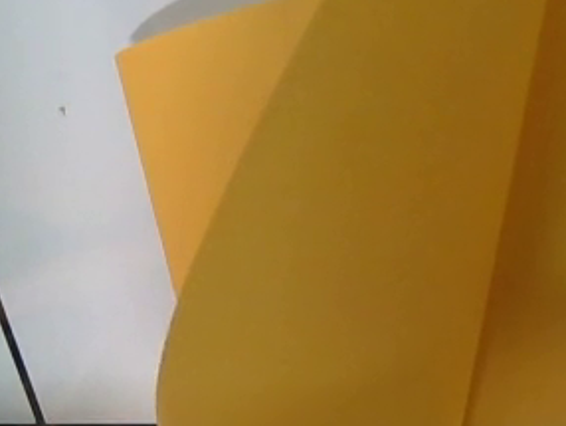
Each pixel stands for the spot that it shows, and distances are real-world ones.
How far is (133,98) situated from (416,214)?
6.1cm

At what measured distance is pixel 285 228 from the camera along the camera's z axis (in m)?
0.078

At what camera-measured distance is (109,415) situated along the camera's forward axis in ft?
0.490

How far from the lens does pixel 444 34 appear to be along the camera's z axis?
0.230 feet

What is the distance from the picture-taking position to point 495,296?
0.282ft

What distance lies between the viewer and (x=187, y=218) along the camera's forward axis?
0.120 m

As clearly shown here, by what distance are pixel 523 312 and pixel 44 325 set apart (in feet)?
0.342

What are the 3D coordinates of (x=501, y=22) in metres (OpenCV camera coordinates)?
(0.020, -0.017, 0.070)

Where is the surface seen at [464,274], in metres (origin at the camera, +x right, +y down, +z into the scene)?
(0.019, 0.006, 0.079)

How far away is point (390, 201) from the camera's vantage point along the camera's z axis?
0.245 feet

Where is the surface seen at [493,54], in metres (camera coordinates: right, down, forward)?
(0.019, -0.014, 0.070)

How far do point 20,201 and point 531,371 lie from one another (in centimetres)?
10.3

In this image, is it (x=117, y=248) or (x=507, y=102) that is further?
(x=117, y=248)

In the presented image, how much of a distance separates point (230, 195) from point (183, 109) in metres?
0.038

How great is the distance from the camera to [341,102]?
74mm

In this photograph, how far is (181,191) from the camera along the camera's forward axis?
11.9cm

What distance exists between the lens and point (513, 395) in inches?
3.41

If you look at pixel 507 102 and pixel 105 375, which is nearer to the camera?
pixel 507 102

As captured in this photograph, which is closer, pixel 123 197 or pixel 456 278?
pixel 456 278

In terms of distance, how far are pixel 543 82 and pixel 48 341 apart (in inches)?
4.51

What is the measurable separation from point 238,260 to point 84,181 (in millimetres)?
63
